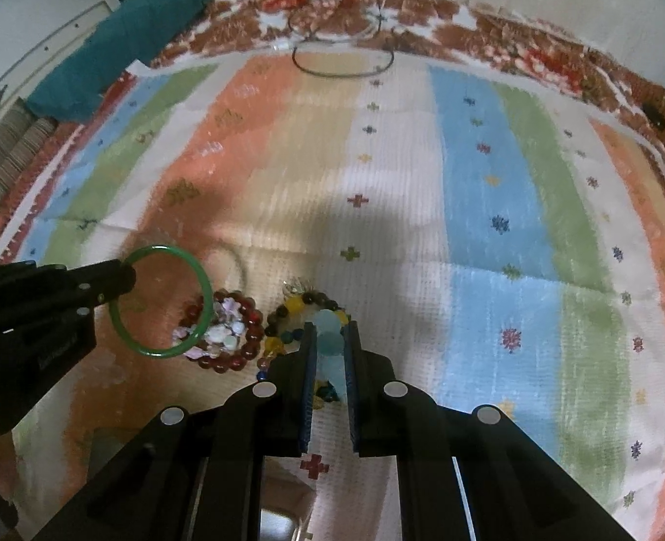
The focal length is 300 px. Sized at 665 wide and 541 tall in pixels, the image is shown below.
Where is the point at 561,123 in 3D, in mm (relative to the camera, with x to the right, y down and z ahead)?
(385, -242, 347)

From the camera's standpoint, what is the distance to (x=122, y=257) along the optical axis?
0.834ft

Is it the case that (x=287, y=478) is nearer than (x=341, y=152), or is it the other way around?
(x=287, y=478)

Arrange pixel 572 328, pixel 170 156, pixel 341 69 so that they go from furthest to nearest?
pixel 341 69 > pixel 170 156 > pixel 572 328

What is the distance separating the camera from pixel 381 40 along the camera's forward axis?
457mm

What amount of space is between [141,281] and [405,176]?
0.280 m

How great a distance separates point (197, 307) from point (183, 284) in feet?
0.094

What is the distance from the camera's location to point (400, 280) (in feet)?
0.769

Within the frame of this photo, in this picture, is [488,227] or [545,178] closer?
[488,227]

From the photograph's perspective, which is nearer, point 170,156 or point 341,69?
point 170,156

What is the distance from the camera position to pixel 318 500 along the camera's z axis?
164 mm

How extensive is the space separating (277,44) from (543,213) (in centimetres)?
54.7

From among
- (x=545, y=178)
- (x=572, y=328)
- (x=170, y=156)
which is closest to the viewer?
(x=572, y=328)

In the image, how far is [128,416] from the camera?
0.604 feet

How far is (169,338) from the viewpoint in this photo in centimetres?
21.9

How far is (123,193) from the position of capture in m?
0.300

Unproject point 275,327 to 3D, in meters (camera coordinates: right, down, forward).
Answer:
(-0.044, 0.044, 0.226)

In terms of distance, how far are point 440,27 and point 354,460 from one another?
756mm

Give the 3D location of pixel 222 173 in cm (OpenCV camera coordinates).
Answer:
(-12.1, -10.6, 30.2)

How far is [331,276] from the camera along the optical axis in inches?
9.48

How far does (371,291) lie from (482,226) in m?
0.127

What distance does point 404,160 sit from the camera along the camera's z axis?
0.297 metres

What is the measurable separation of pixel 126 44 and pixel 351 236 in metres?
0.753
